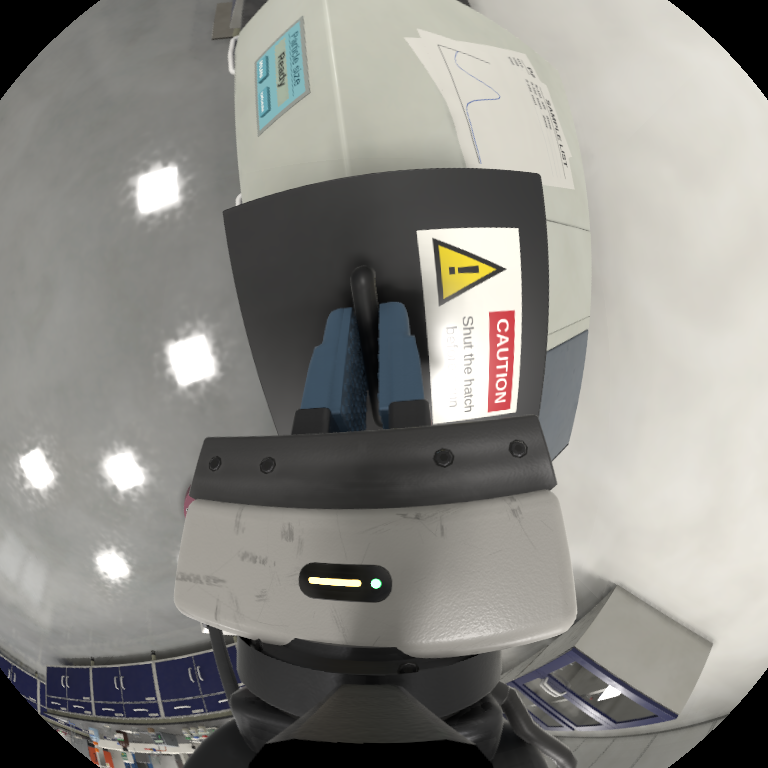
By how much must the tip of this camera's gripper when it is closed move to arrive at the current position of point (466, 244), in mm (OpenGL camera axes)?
(44, 46, 7)

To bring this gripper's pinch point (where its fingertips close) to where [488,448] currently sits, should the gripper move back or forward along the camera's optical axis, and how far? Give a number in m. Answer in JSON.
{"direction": "back", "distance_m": 0.068}

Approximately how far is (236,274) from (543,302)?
6.36 inches

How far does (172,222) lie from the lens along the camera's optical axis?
2.632ft

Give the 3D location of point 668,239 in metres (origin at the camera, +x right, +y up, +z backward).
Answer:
(0.645, 0.328, -0.361)

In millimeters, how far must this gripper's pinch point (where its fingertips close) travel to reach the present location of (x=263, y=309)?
60

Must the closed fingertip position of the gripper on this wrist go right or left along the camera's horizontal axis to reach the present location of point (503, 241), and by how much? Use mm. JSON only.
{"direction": "right", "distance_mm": 64}

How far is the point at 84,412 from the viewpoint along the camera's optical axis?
777 millimetres

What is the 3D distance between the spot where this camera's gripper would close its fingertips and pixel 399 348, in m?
0.037

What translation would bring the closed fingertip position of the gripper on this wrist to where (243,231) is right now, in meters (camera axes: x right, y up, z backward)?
(-0.065, 0.055, 0.012)

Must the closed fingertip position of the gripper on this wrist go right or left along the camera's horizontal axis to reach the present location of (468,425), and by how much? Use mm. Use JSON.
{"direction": "right", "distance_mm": 25}

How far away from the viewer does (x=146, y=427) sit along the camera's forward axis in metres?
0.974

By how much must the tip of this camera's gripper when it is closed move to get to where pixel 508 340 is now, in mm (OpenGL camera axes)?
(71, 2, -13)

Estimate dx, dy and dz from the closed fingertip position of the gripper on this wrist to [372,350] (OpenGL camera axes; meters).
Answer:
(0.000, -0.007, 0.011)

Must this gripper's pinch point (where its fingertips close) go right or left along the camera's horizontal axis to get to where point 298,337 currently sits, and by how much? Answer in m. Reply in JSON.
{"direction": "left", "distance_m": 0.039}

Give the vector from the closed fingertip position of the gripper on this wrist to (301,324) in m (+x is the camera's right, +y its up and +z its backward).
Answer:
(-0.037, 0.009, -0.010)

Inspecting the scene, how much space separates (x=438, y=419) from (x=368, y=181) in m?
0.131

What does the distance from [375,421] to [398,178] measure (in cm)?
11.6

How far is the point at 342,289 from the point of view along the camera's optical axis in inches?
5.21

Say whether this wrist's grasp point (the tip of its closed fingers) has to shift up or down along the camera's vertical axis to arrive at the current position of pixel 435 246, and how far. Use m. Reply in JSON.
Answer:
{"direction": "up", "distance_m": 0.044}
